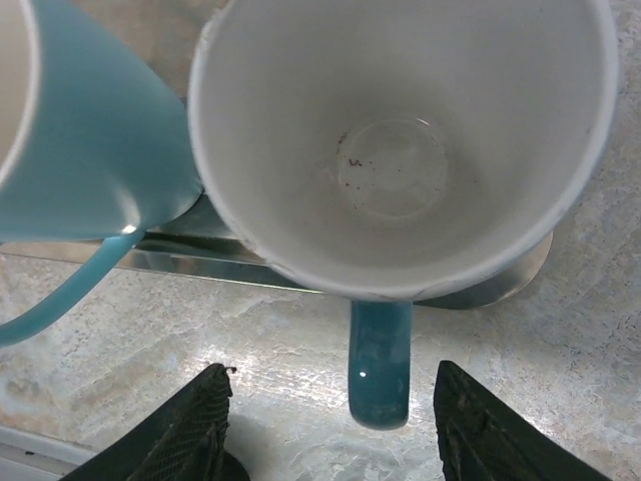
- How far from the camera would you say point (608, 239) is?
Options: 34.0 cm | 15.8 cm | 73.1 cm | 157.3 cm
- 15.8 cm
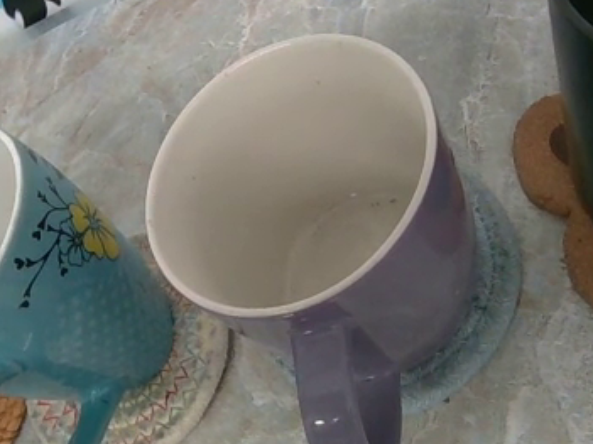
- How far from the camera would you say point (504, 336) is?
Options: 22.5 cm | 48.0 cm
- 22.5 cm
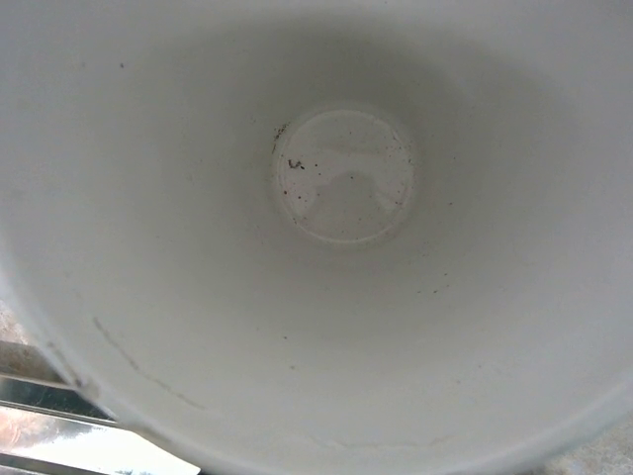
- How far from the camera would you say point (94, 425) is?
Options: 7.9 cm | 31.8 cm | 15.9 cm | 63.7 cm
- 15.9 cm
